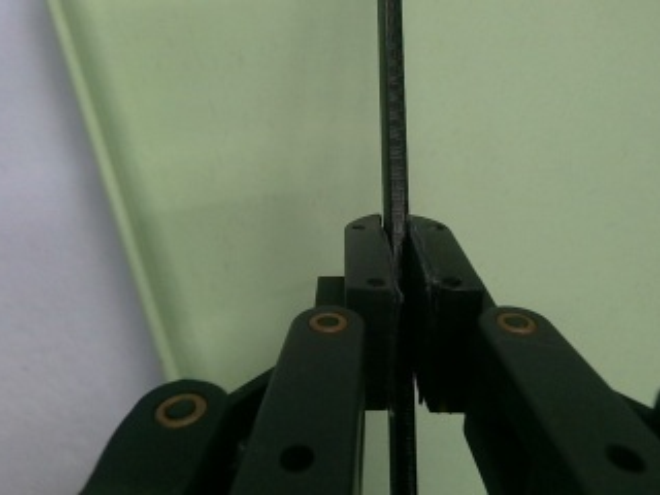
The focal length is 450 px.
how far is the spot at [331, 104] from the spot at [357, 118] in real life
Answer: 0.9 centimetres
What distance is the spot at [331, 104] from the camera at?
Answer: 13.7 centimetres
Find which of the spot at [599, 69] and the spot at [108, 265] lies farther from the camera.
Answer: The spot at [599, 69]
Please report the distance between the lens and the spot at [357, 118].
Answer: 13.8 centimetres
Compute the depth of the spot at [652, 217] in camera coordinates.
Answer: 16.9 centimetres
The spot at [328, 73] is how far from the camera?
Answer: 13.8 centimetres
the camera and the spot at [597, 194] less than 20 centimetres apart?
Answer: Yes
